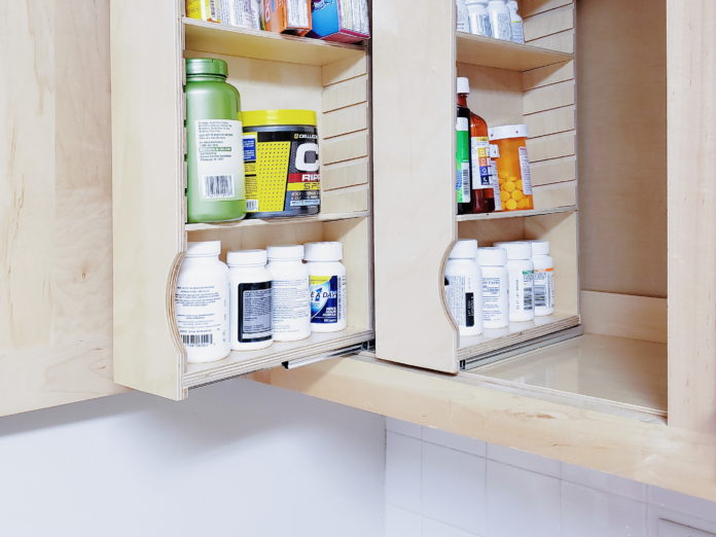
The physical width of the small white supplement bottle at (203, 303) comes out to 0.044 m.
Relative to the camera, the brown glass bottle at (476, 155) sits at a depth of 1.091 m.
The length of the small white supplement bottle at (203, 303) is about 0.101 m.
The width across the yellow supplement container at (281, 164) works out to 0.067 m.
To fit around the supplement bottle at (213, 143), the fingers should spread 0.045 m.
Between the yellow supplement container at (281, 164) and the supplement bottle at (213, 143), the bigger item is the supplement bottle.
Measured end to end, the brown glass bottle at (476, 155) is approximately 0.135 m.
